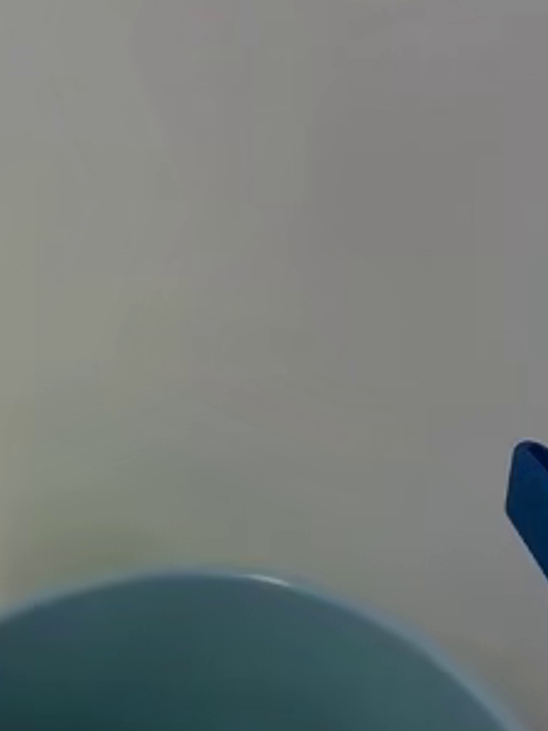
Quick check: how far is the spot at (79, 6) from the spot at (258, 688) (centimetres)? Round it. Answer in a sentence. Answer: My estimate is 22 cm.
The spot at (546, 243) from the spot at (488, 375), distance (centimetres)? Round it. Tell me briefly. Answer: ~5 cm
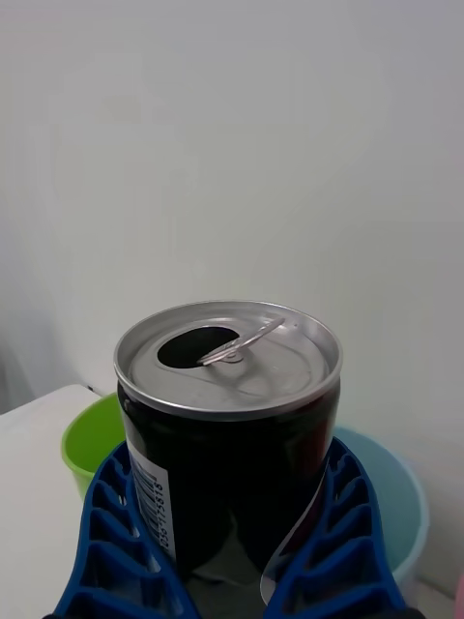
Quick check: how far is the spot at (43, 28) from the spot at (419, 274) (centimetres)? Round it. Answer in a sentence. Answer: My estimate is 65 cm.
The spot at (125, 154) from the spot at (34, 594), distance (centimetres)? Round it. Tell me briefly. Answer: ~58 cm
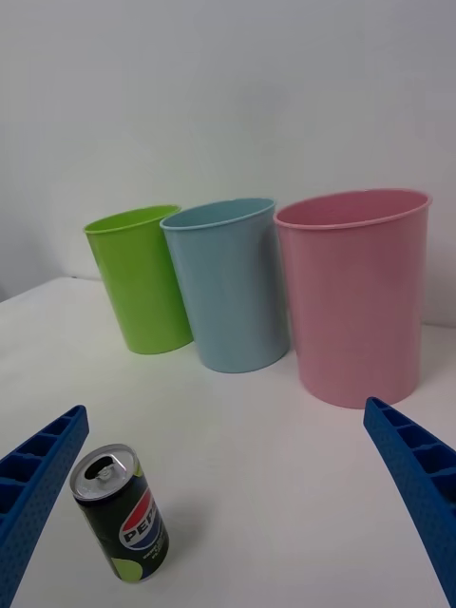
Quick check: how far is the spot at (89, 226) from the spot at (421, 101) (centimetres)? Round it. Answer in a sentence. Answer: My estimate is 51 cm.
The spot at (20, 74) from the spot at (98, 486), distance (centimetres)? Round it. Tell me briefly. Answer: ~96 cm
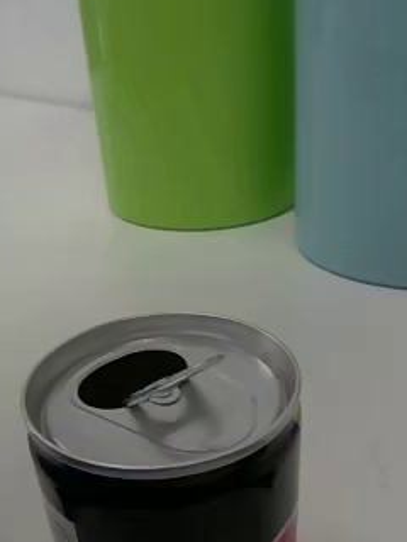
Quick check: how far is the spot at (83, 283) from the spot at (95, 199) (centimetres)? Round it. Answer in a sentence. Answer: My estimate is 16 cm.
The spot at (129, 136) from the spot at (324, 327), distance (centimetres)? Round it. Tell me briefly. Answer: ~20 cm
